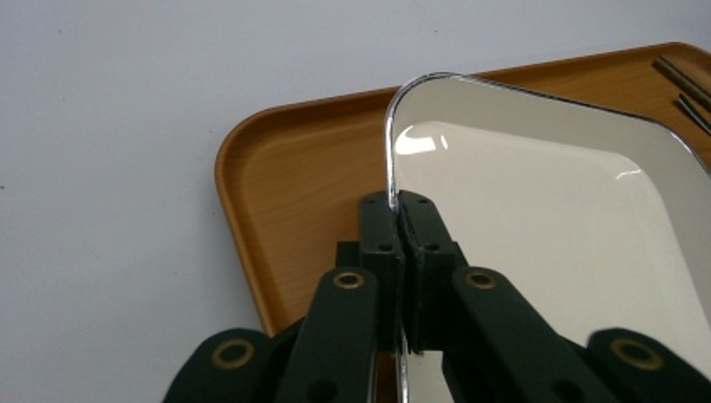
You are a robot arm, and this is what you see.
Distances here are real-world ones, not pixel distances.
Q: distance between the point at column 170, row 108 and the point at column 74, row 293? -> About 8.5 cm
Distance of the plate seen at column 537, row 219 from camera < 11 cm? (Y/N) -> N
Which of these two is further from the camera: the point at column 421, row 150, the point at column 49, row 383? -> The point at column 421, row 150
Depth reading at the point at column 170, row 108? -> About 16.1 cm
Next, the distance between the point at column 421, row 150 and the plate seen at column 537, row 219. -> About 6.2 cm
